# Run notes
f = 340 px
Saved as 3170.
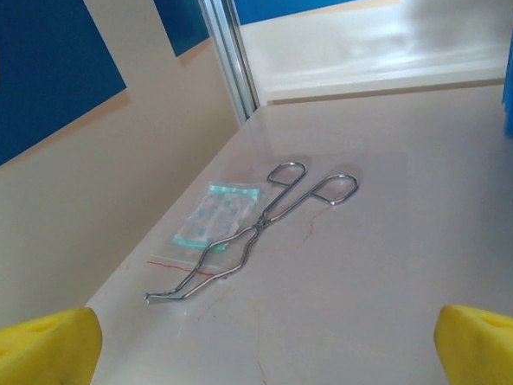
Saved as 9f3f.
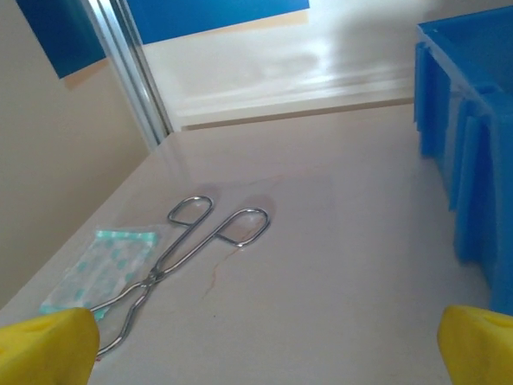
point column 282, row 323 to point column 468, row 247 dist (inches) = 4.9
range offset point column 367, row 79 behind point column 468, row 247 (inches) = 10.2
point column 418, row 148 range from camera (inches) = 13.4
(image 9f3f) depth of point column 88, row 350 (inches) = 3.6
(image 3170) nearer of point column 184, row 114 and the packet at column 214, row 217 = packet at column 214, row 217
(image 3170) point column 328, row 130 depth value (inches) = 18.2
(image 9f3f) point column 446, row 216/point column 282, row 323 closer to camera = point column 282, row 323
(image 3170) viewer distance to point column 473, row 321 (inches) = 3.0
